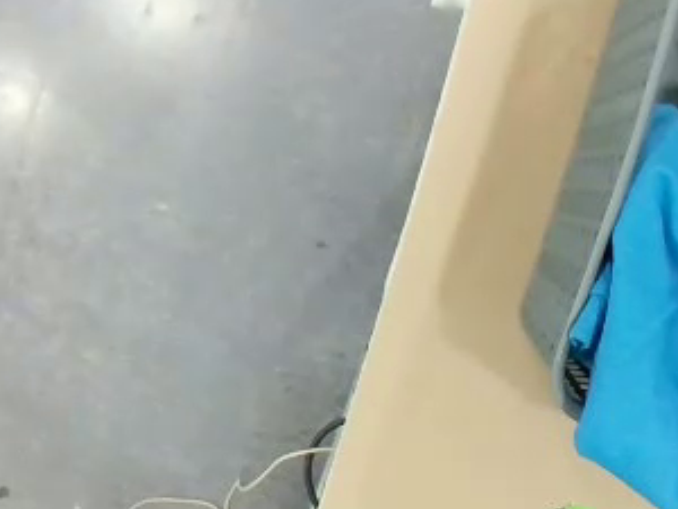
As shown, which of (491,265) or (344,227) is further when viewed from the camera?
(344,227)

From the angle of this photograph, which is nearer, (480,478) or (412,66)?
(480,478)

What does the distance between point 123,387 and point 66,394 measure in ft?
0.348

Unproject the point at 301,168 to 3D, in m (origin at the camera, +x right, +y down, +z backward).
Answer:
(-0.059, -0.138, -1.309)

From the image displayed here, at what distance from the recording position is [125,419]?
53.50 inches

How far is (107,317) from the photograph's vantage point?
1.341 meters

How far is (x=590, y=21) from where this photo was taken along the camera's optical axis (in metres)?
0.440

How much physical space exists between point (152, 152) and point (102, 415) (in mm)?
459

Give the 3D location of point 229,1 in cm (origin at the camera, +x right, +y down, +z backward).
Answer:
(-17.5, -41.2, -128.2)

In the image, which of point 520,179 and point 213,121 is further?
point 213,121

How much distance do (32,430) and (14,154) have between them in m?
0.488

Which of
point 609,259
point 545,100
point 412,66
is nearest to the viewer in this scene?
point 609,259

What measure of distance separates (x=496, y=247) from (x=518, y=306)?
36 mm

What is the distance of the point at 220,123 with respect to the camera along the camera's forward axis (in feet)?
4.276

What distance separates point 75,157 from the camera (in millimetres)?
1315

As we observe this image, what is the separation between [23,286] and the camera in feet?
4.395

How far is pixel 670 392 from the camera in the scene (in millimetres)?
317

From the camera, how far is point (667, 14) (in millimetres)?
317

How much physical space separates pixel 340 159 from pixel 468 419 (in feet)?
2.874

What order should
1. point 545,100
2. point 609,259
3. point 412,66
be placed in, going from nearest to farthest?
1. point 609,259
2. point 545,100
3. point 412,66

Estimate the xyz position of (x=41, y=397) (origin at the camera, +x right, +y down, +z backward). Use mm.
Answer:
(-519, 250, -1359)

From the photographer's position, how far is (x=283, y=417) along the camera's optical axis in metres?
1.352

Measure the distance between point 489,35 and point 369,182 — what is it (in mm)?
868
